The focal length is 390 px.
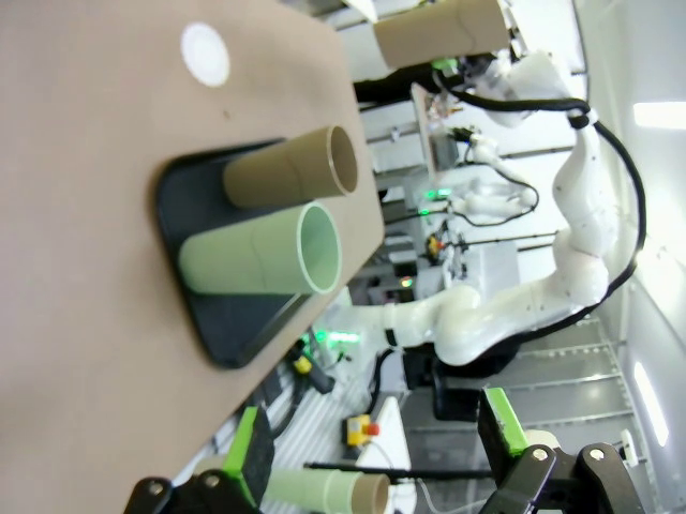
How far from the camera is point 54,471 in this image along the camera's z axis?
0.23 m

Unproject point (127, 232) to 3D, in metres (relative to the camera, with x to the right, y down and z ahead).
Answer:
(-0.212, -0.030, 0.342)

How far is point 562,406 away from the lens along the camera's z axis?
10.232 ft

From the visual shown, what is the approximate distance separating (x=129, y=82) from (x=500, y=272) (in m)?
2.40

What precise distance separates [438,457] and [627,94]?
12.844ft

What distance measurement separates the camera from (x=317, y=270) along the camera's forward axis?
0.40 metres

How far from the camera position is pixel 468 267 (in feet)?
8.70

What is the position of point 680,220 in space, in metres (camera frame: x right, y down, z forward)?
(2.754, -0.359, 2.323)

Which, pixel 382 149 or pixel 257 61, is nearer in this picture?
pixel 257 61

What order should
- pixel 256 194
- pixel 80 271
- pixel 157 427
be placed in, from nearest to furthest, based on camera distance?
pixel 80 271, pixel 157 427, pixel 256 194

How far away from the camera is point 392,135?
265.0 cm

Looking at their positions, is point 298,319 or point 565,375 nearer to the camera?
point 298,319

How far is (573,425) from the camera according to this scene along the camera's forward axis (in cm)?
283.7

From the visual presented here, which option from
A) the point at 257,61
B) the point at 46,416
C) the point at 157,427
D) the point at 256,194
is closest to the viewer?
the point at 46,416

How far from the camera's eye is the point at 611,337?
12.114 ft

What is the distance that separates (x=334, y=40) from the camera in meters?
0.89

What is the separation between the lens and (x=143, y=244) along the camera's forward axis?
1.179 feet

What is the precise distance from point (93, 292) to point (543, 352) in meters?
4.50

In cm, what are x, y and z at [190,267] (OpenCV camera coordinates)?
(-16.2, 0.3, 39.2)

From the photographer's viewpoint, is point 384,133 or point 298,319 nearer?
point 298,319

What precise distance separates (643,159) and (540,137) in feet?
3.59

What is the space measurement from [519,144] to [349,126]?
319.2cm

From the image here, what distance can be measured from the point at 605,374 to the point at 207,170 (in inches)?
164.02
